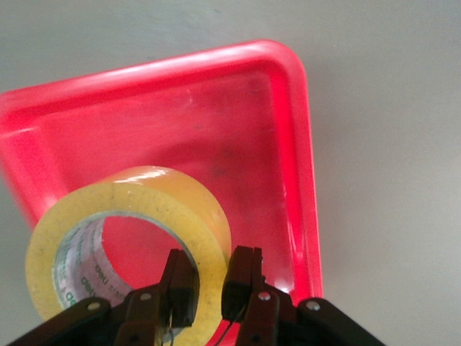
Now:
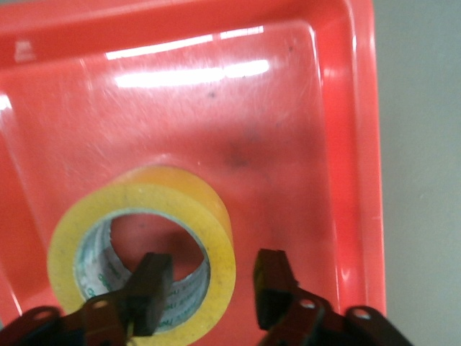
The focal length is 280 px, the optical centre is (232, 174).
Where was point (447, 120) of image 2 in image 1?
[368, 137]
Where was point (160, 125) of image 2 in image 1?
[158, 148]
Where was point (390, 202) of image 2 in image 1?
[328, 196]
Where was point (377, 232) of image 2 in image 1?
[314, 220]
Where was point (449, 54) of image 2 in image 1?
[368, 92]
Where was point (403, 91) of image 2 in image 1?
[336, 118]
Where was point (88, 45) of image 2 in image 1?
[102, 96]
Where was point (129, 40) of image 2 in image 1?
[132, 91]
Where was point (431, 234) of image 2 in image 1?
[358, 216]
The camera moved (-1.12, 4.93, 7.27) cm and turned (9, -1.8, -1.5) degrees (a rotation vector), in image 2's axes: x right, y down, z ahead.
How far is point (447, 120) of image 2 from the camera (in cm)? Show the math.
In image 1: (368, 137)
Lens distortion: small
Corrected for the turn = (368, 137) rotated by (-9, 1.8, 1.5) degrees = (378, 185)
Shift in x = 378 - 447 = -69 px
Pixels from centre = 378 - 232 = 146 px
Depth = (focal length * move right - pixels from centre * move ahead) / shift = (280 * (-1.12) - 146 * 7.27) / (-69) = (-313.6 - 1061.42) / (-69) = -1375.02 / (-69) = 19.9 cm
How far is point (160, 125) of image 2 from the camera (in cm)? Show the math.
In image 1: (158, 148)
Lens distortion: small
Corrected for the turn = (158, 148) rotated by (-9, 1.8, 1.5) degrees = (168, 190)
Shift in y = 190 - 125 = 65 px
Pixels from centre = 190 - 174 = 16 px
Depth = (focal length * move down - pixels from centre * move ahead) / shift = (280 * 4.93 - 16 * 7.27) / 65 = (1380.4 - 116.32) / 65 = 1264.08 / 65 = 19.4 cm
